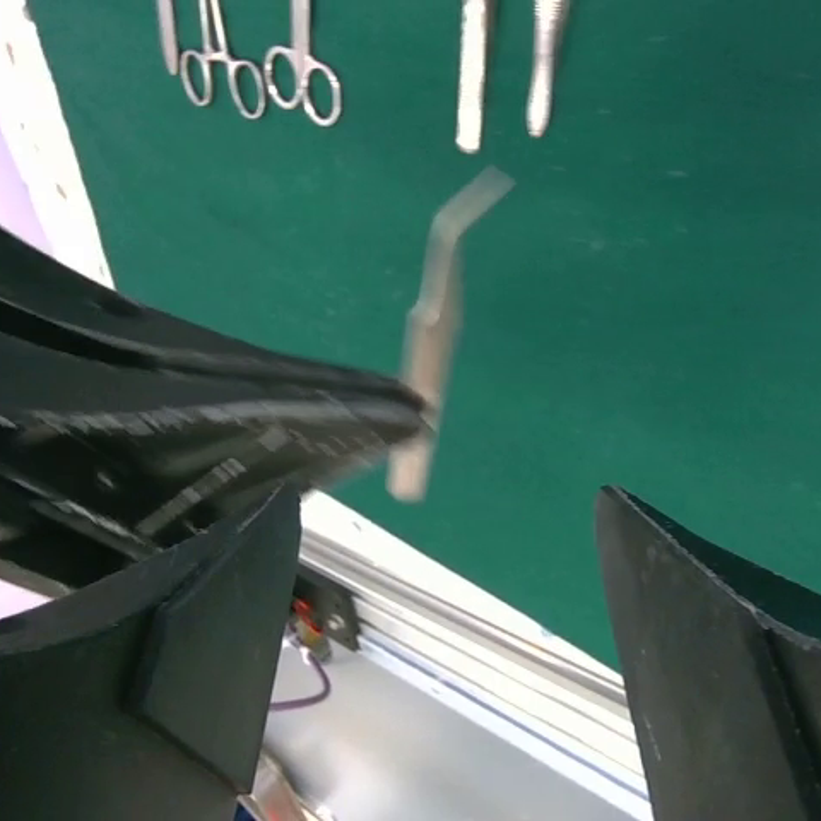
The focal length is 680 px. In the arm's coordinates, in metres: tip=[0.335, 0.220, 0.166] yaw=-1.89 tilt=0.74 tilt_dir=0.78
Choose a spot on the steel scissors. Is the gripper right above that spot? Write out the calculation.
Steel scissors: at (218, 50)
Going straight down, the gripper lands at: (710, 299)
Error right in the image ≈ -0.279 m
Error up in the image ≈ 0.073 m
Image right, in the arm's axes = (cos(yaw), sin(yaw)) = (cos(-1.89), sin(-1.89)) = (-0.314, -0.949)
Image up, in the arm's axes = (-sin(yaw), cos(yaw)) = (0.949, -0.314)
Move = error right × image right + error up × image up = -0.279 × (-0.314, -0.949) + 0.073 × (0.949, -0.314) = (0.157, 0.242) m
Goal = tip + move = (0.335, 0.220) + (0.157, 0.242) = (0.492, 0.462) m
Length of the move = √(0.157² + 0.242²) = 0.288 m
Lined up (within 0.02 m)? 0.288 ≥ 0.02, so no
